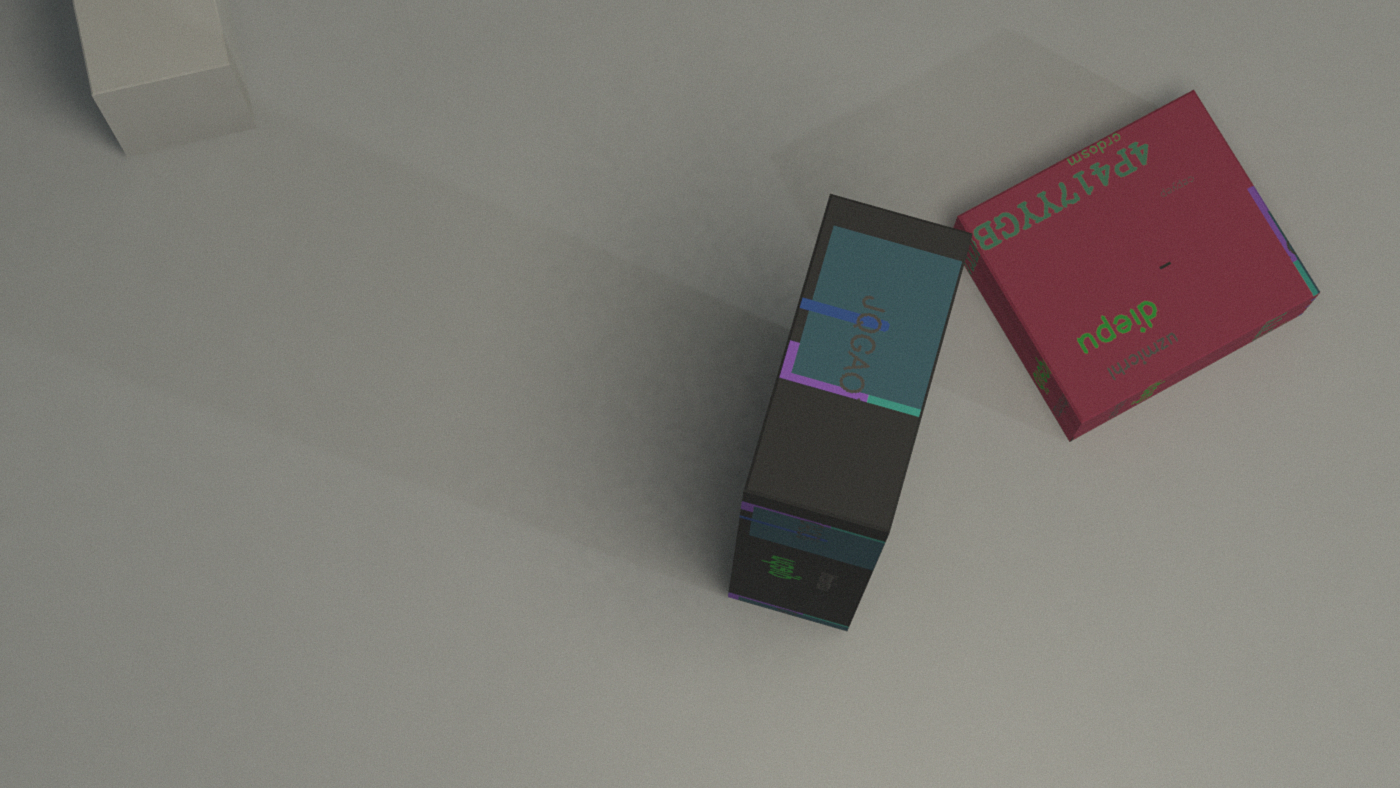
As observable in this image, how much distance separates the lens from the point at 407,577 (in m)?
0.908

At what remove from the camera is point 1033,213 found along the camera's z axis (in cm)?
90.8

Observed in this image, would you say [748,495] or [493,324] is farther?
[493,324]

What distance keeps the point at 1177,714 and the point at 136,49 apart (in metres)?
0.385

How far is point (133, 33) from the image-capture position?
88.3 cm

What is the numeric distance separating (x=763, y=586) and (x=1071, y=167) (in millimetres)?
169

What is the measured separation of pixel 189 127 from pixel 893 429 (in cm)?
29.7

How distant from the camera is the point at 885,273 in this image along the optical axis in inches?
29.70

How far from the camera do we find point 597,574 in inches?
35.78

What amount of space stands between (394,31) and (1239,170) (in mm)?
280

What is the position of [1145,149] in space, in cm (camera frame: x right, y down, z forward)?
(14.2, -7.8, 91.4)

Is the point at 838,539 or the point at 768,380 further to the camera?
the point at 768,380

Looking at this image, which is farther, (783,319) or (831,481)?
(783,319)

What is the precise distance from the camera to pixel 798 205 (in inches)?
36.92

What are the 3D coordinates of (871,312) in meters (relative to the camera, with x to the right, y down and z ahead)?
(0.045, -0.021, 0.752)

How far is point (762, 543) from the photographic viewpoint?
0.803 meters

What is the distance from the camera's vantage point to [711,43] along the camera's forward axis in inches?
37.41
